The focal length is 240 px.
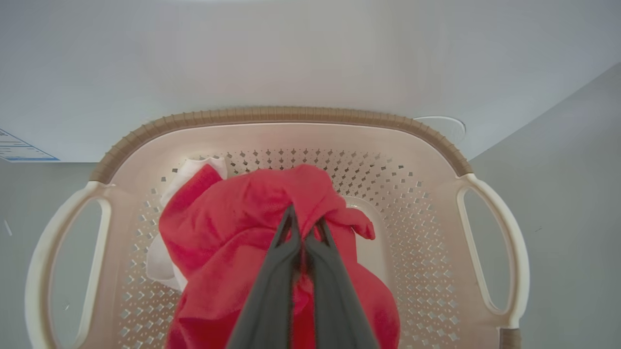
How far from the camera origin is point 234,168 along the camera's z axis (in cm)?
23.9

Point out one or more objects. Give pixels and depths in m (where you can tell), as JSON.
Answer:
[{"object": "clothes", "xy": [228, 228]}, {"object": "basket", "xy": [291, 115], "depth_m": 0.191}]

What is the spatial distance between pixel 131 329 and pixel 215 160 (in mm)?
156

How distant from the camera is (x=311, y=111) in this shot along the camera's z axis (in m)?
0.191

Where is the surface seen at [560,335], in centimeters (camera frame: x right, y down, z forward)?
(30.9, 20.5, 26.8)

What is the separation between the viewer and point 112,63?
14.0 centimetres

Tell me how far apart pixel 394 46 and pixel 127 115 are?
206 mm

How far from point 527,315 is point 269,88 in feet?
1.302

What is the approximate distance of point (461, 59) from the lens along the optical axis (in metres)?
0.152

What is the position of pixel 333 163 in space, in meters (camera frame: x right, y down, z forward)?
(0.023, -0.006, 0.243)

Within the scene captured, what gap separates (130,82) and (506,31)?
9.50 inches

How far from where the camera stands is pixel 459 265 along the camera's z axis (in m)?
0.165

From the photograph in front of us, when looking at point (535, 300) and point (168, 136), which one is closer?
point (168, 136)

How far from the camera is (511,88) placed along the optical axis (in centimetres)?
17.8

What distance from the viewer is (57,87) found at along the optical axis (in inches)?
6.02

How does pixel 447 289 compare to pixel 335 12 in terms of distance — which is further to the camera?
pixel 447 289

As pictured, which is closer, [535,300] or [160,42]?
[160,42]

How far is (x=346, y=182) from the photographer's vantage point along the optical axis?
263 millimetres
